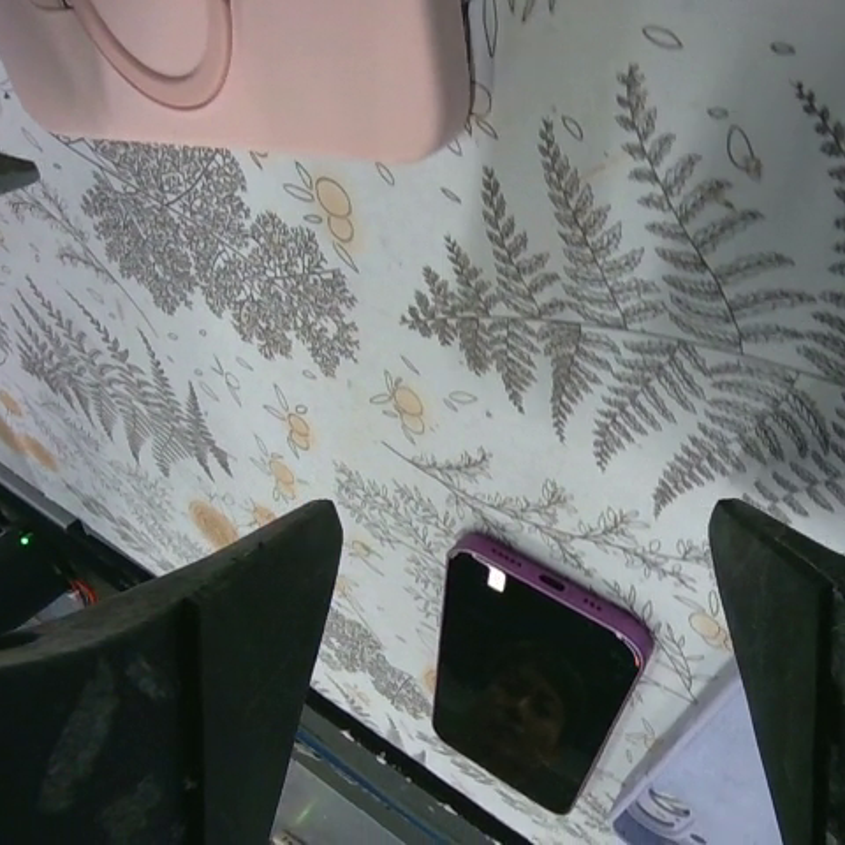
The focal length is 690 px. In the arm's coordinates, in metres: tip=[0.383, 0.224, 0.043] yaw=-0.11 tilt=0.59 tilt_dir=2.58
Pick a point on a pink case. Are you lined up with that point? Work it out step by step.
Pink case: at (323, 78)
Spot straight below the gripper: (590, 439)
Offset right in the image ≈ -0.057 m
Offset up in the image ≈ 0.080 m
Image right, in the arm's axes = (cos(yaw), sin(yaw)) = (cos(-0.11), sin(-0.11)) = (0.994, -0.110)
Image up, in the arm's axes = (-sin(yaw), cos(yaw)) = (0.110, 0.994)
Move = offset right × image right + offset up × image up = -0.057 × (0.994, -0.110) + 0.080 × (0.110, 0.994) = (-0.048, 0.086) m
New position = tip + move = (0.383, 0.224) + (-0.048, 0.086) = (0.335, 0.310) m
Length of the move = √((-0.048)² + 0.086²) = 0.098 m
Lined up (within 0.02 m)? 0.098 ≥ 0.02, so no
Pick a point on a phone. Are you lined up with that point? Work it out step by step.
Phone: at (543, 661)
Spot straight below the gripper: (590, 439)
Offset right in the image ≈ -0.012 m
Offset up in the image ≈ -0.095 m
Image right, in the arm's axes = (cos(yaw), sin(yaw)) = (cos(-0.11), sin(-0.11)) = (0.994, -0.110)
Image up, in the arm's axes = (-sin(yaw), cos(yaw)) = (0.110, 0.994)
Move = offset right × image right + offset up × image up = -0.012 × (0.994, -0.110) + (-0.095) × (0.110, 0.994) = (-0.022, -0.093) m
New position = tip + move = (0.383, 0.224) + (-0.022, -0.093) = (0.361, 0.131) m
Length of the move = √((-0.022)² + (-0.093)²) = 0.096 m
Lined up (within 0.02 m)? 0.096 ≥ 0.02, so no
